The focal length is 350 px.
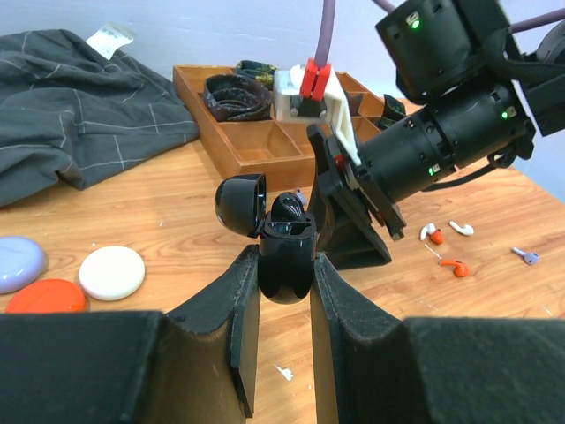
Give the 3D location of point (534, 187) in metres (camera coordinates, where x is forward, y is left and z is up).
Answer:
(0.639, -0.462, 0.051)

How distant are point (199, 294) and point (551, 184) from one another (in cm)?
84.9

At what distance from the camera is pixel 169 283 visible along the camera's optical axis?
1.000 ft

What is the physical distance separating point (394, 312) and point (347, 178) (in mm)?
171

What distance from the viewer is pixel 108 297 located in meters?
0.272

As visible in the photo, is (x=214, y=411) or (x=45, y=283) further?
(x=45, y=283)

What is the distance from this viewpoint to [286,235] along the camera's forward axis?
0.117 meters

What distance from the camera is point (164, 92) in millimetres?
472

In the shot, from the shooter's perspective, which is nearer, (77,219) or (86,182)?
(77,219)

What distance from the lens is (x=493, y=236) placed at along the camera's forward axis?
48.7 cm

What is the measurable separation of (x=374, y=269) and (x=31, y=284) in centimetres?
31.4

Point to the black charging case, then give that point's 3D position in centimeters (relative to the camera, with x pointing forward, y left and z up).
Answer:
(287, 256), at (11.6, 0.0, -1.4)

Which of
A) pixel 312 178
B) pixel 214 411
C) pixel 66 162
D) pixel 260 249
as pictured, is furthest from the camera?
pixel 312 178

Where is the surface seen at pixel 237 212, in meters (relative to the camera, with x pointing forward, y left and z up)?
(0.116, 0.017, 0.001)

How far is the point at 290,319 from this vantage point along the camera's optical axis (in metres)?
0.309

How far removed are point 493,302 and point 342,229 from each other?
23.6 cm

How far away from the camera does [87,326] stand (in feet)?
0.111

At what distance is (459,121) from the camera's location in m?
0.239
